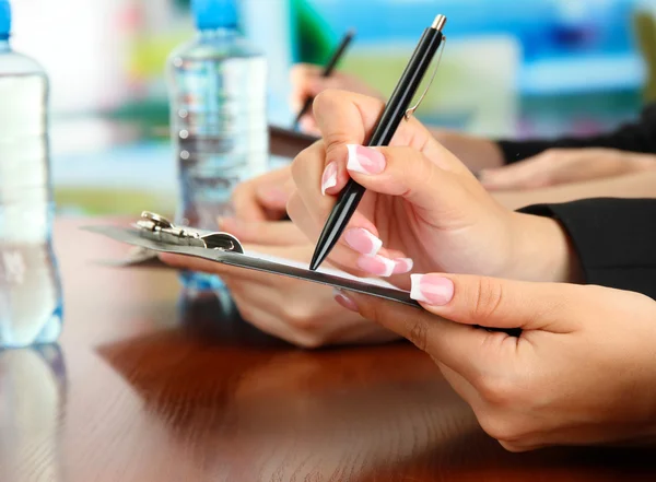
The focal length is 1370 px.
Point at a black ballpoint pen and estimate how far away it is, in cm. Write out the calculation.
Position in the image: (382, 136)
Edges: (312, 269), (443, 15)
Apparent size = √((443 − 312)² + (269 − 15)²) = 286 px
True size ≈ 14.0 cm
Depth = focal length × true size ÷ apparent size = 1370 × 14.0 ÷ 286 = 67.1 cm
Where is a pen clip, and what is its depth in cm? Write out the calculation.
Position in the image: (430, 83)
Edges: (409, 119), (445, 36)
Apparent size = √((445 − 409)² + (119 − 36)²) = 90 px
True size ≈ 4.5 cm
Depth = focal length × true size ÷ apparent size = 1370 × 4.5 ÷ 90 = 68.5 cm
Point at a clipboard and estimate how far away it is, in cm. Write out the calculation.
Position in the image: (236, 254)
Edges: (82, 227), (420, 306)
Apparent size = √((420 − 82)² + (306 − 227)²) = 347 px
True size ≈ 17.4 cm
Depth = focal length × true size ÷ apparent size = 1370 × 17.4 ÷ 347 = 68.7 cm
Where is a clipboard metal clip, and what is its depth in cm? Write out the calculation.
Position in the image: (184, 235)
Edges: (137, 223), (243, 248)
Apparent size = √((243 − 137)² + (248 − 223)²) = 109 px
True size ≈ 5.7 cm
Depth = focal length × true size ÷ apparent size = 1370 × 5.7 ÷ 109 = 71.6 cm
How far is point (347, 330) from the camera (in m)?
0.776
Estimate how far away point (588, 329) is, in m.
0.618
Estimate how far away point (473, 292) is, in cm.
61.2
